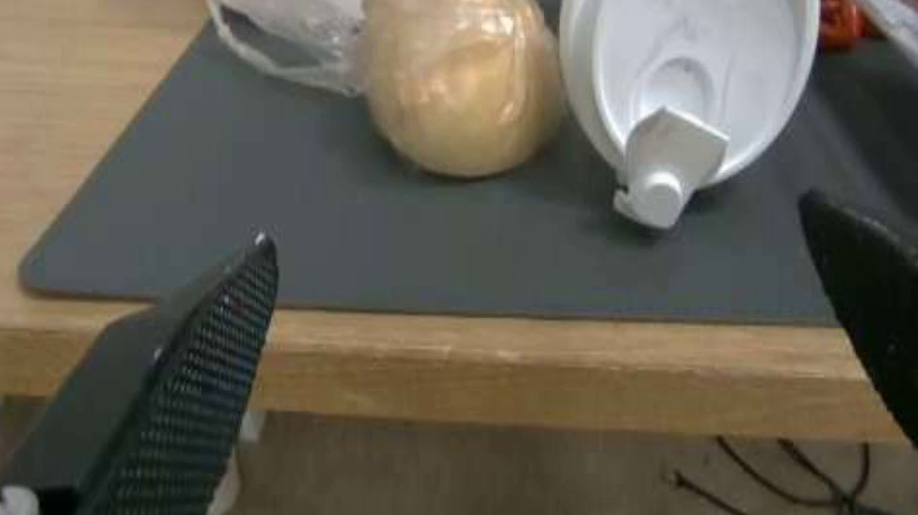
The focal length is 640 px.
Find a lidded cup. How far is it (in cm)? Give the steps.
Pixel: (691, 31)
Opposite edges: (558, 42), (817, 42)
Size in pixels = 817 - 558 = 259 px
Real size ≈ 8.6 cm
Depth = focal length × real size / size in pixels = 640 × 8.6 / 259 = 21.3 cm
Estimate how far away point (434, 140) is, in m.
0.23
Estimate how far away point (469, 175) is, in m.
0.24
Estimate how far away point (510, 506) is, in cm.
106.7
